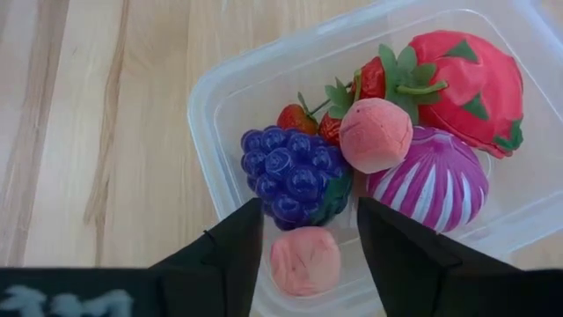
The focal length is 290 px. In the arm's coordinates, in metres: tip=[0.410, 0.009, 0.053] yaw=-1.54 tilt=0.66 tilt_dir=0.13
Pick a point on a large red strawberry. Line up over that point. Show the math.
Large red strawberry: at (465, 79)
Going straight down, the gripper lands at: (309, 211)
Error right in the picture ≈ 0.073 m
Error up in the picture ≈ 0.060 m
Picture right, in the arm's axes = (cos(yaw), sin(yaw)) = (cos(-1.54), sin(-1.54)) = (0.031, -1.000)
Picture up, in the arm's axes = (-sin(yaw), cos(yaw)) = (1.000, 0.031)
Move = error right · picture right + error up · picture up = 0.073 · (0.031, -1.000) + 0.060 · (1.000, 0.031) = (0.062, -0.071) m
Goal = tip + move = (0.410, 0.009) + (0.062, -0.071) = (0.472, -0.062) m
Length of the move = √(0.062² + (-0.071)²) = 0.094 m
Lined up before the move (within 0.02 m)? 0.094 ≥ 0.02, so no
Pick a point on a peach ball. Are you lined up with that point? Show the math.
Peach ball: at (375, 133)
Going straight down, the gripper lands at: (309, 211)
Error right in the picture ≈ 0.028 m
Error up in the picture ≈ 0.030 m
Picture right, in the arm's axes = (cos(yaw), sin(yaw)) = (cos(-1.54), sin(-1.54)) = (0.031, -1.000)
Picture up, in the arm's axes = (-sin(yaw), cos(yaw)) = (1.000, 0.031)
Move = error right · picture right + error up · picture up = 0.028 · (0.031, -1.000) + 0.030 · (1.000, 0.031) = (0.031, -0.027) m
Goal = tip + move = (0.410, 0.009) + (0.031, -0.027) = (0.441, -0.018) m
Length of the move = √(0.031² + (-0.027)²) = 0.041 m
Lined up (within 0.02 m)? 0.041 ≥ 0.02, so no
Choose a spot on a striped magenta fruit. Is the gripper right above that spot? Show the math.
Striped magenta fruit: at (436, 180)
Going straight down, the gripper lands at: (309, 211)
Error right in the picture ≈ 0.053 m
Error up in the picture ≈ 0.012 m
Picture right, in the arm's axes = (cos(yaw), sin(yaw)) = (cos(-1.54), sin(-1.54)) = (0.031, -1.000)
Picture up, in the arm's axes = (-sin(yaw), cos(yaw)) = (1.000, 0.031)
Move = error right · picture right + error up · picture up = 0.053 · (0.031, -1.000) + 0.012 · (1.000, 0.031) = (0.014, -0.053) m
Goal = tip + move = (0.410, 0.009) + (0.014, -0.053) = (0.424, -0.044) m
Length of the move = √(0.014² + (-0.053)²) = 0.055 m
Lined up (within 0.02 m)? 0.055 ≥ 0.02, so no
